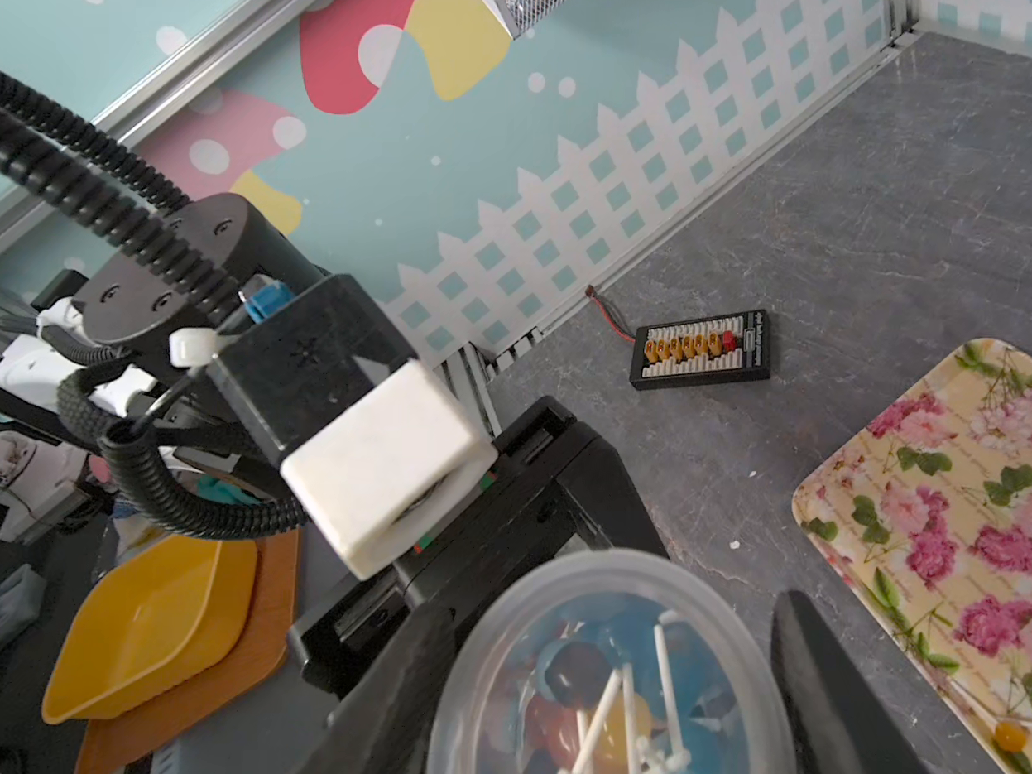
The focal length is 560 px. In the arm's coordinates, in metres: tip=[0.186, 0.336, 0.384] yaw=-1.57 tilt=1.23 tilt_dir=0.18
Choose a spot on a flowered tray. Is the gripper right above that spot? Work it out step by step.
Flowered tray: pixel (990, 560)
Where the gripper would land: (603, 647)
Offset right in the picture ≈ 0.112 m
Offset up in the picture ≈ 0.117 m
Picture right, in the arm's axes = (cos(yaw), sin(yaw)) = (cos(-1.57), sin(-1.57)) = (0.001, -1.000)
Picture up, in the arm's axes = (-sin(yaw), cos(yaw)) = (1.000, 0.001)
Move = offset right × picture right + offset up × picture up = 0.112 × (0.001, -1.000) + 0.117 × (1.000, 0.001) = (0.117, -0.112) m
Target = tip + move = (0.186, 0.336) + (0.117, -0.112) = (0.303, 0.224) m
Length of the move = √(0.117² + (-0.112)²) = 0.162 m
Lined up (within 0.02 m)? 0.162 ≥ 0.02, so no
